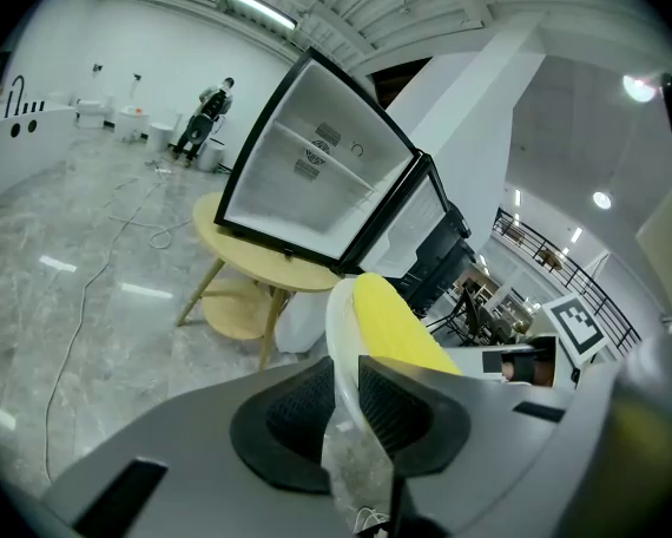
distance from camera to the point at <366, 264> (centimetres)? Roughly is fine. Answer: roughly 61 cm
Estimate depth: the point at <336, 312>. Give it in centimetres. Roughly is fine. Answer: roughly 13 cm
How much distance separates the camera from the point at <400, 407> (centimetres)? Roughly is fine. Answer: roughly 6 cm
Which of the point at <261, 156> and the point at <210, 264> is at the greater distance from the camera? Answer: the point at <210, 264>
For this image, determine the depth of the point at <454, 138>. Give it in centimetres. Roughly is fine. Answer: roughly 54 cm
i need the depth for the point at <421, 315>
Give it in centimetres. Roughly is fine. Answer: roughly 207 cm
Estimate the distance that separates the point at <336, 312> and the point at <210, 264>. Give it in centimetres. Roughly is fine. Answer: roughly 147 cm
